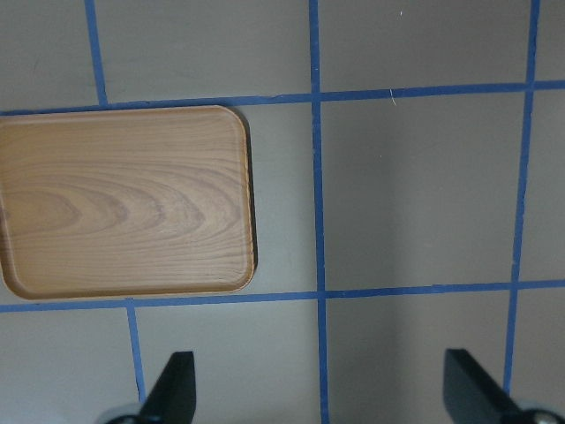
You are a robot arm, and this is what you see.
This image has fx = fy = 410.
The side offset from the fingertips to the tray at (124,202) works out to 203 millimetres left.
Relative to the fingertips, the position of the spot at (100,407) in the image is lower.
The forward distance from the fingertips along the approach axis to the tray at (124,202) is 331 millimetres.
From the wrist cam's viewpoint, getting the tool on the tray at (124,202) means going up.
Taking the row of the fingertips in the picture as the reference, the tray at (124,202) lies above it.
